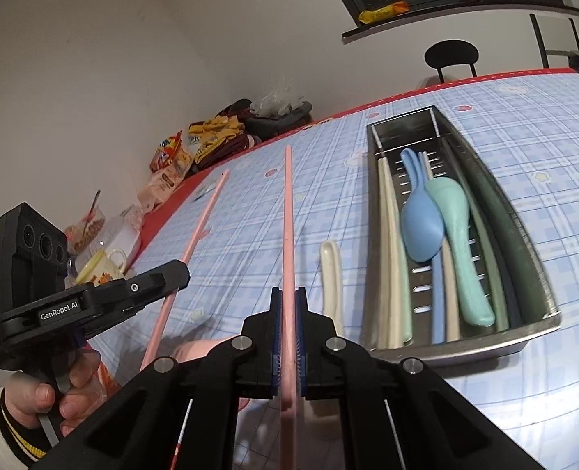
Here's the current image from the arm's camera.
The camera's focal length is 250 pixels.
Estimate the camera's range to the spot at (442, 96). Reply in plain English.
Answer:
It's about 13.8 inches away.
i need the depth for the spot at (267, 321)
Reply in plain English.
Answer:
Its depth is about 3.7 inches.
the spot at (287, 87) further than 100 inches from cam
True or false?
Answer:
False
What is the distance between the camera and the spot at (405, 55)? Reply in plain English.
Answer:
Depth: 34.1 inches.
Depth to the spot at (119, 126), please. Reply in plain English.
Answer:
Somewhere near 30.2 inches.
